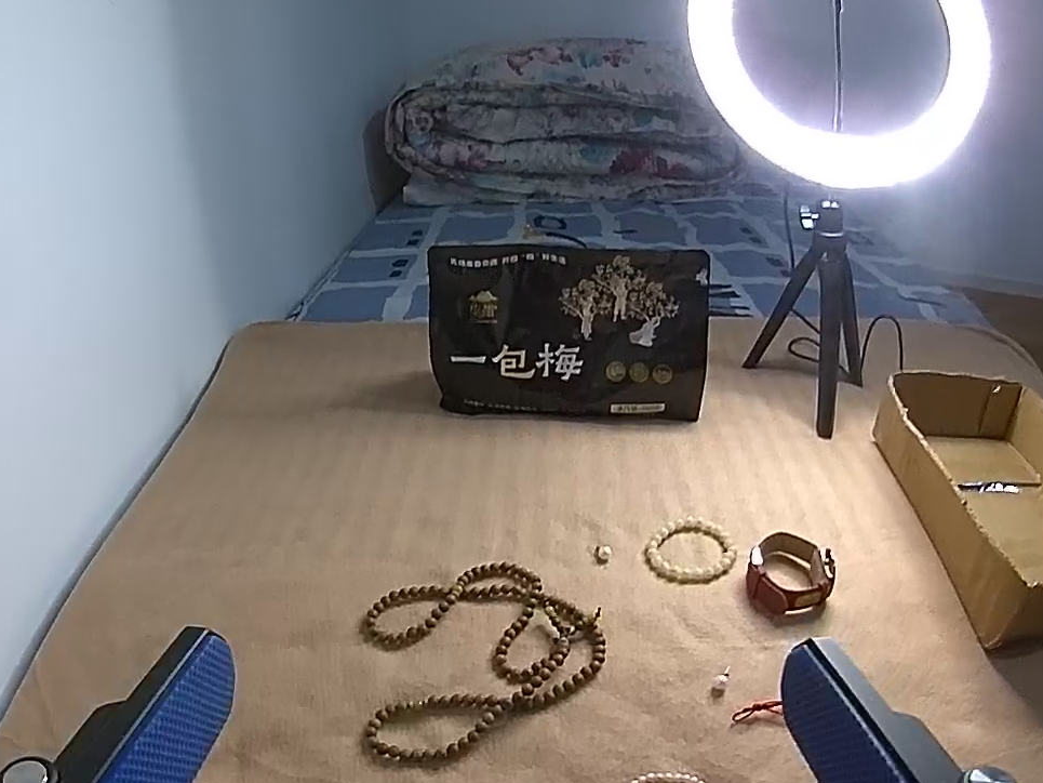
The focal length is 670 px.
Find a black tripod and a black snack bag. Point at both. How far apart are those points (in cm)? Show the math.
Black tripod: at (824, 256), depth ≈ 52.4 cm
Black snack bag: at (548, 330), depth ≈ 55.6 cm
Difference across the image ≈ 25.7 cm
Depth difference = 55.6 − 52.4 = 3.2 cm
Total distance = √(difference across the image² + depth difference²) = √(25.7² + 3.2²) = 25.9 cm
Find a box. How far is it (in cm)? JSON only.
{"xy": [1040, 540], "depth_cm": 39.6}
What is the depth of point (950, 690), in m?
0.316
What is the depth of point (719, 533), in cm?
44.6
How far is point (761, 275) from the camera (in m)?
0.906
